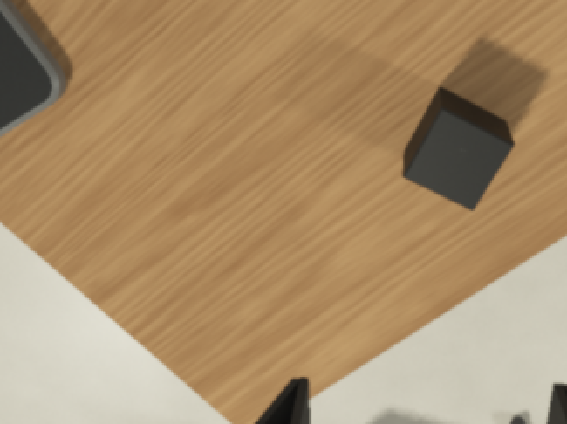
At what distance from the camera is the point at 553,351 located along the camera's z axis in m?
0.290

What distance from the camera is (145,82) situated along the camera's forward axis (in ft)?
0.888

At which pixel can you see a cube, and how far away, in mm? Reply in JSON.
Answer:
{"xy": [456, 149], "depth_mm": 230}

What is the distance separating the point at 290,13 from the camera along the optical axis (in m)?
0.250

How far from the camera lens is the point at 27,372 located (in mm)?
343

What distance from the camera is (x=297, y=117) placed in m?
0.266

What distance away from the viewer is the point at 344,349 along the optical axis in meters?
0.307

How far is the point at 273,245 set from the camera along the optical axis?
0.291 m
